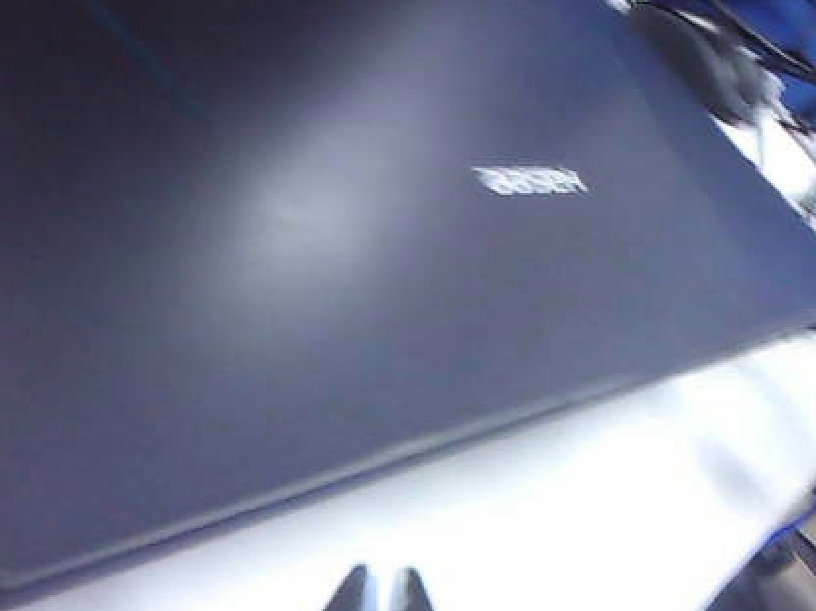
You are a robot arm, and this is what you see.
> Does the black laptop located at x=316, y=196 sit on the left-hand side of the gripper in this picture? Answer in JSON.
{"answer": true}
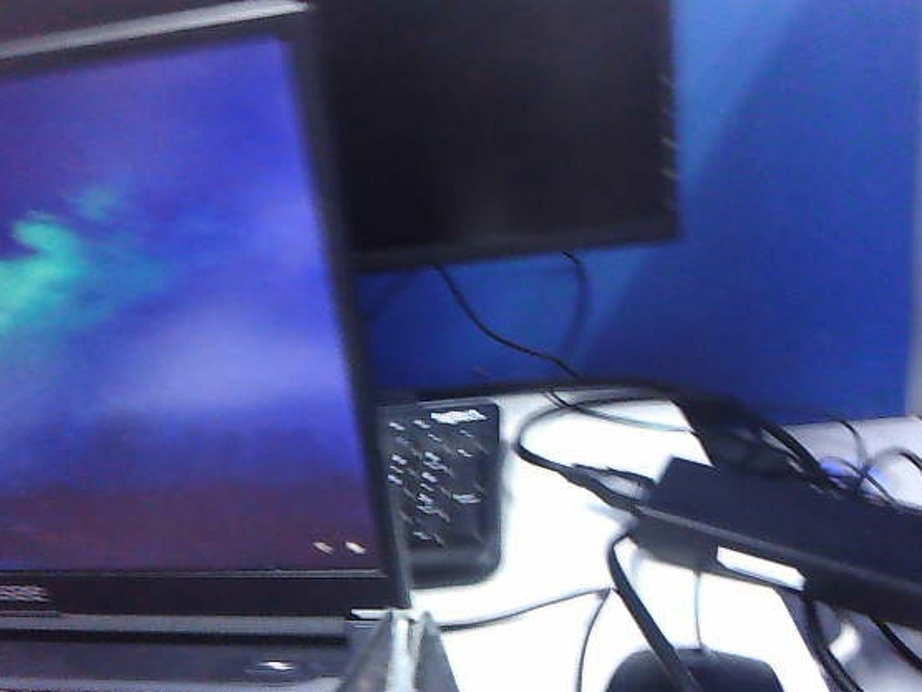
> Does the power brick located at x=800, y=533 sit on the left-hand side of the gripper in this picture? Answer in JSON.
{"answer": false}
